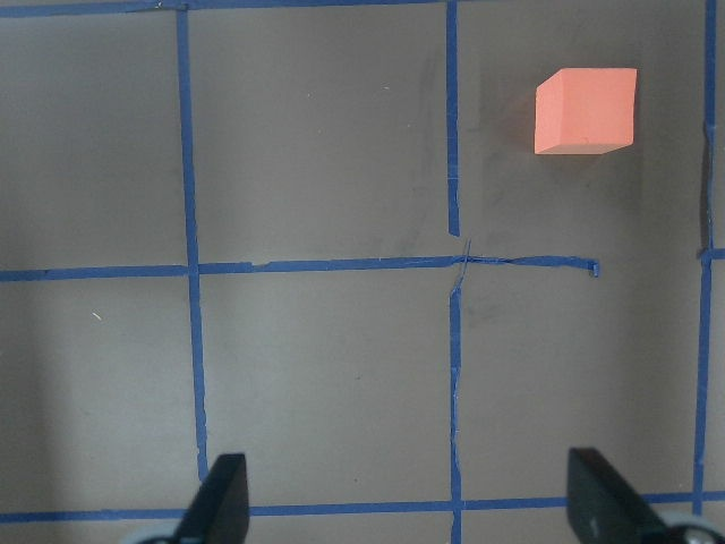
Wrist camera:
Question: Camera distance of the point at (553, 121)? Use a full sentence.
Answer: The point at (553, 121) appears at a camera distance of 43.5 cm.

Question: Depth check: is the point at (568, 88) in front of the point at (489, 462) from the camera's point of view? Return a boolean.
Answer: True

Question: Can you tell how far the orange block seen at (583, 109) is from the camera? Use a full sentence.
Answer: Along the camera's viewing axis, the orange block seen at (583, 109) is 41.9 cm out.

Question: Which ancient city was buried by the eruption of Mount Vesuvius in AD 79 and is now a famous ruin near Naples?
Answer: Pompeii was buried by the eruption of Mount Vesuvius in AD 79.

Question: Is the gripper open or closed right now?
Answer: It's open

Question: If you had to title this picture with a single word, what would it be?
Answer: Grid

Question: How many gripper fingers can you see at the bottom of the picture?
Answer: Two fingers

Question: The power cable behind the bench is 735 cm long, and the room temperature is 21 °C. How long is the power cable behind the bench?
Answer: 735 cm

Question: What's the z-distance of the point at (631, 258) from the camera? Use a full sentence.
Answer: The point at (631, 258) appears at a camera distance of 48.8 cm.

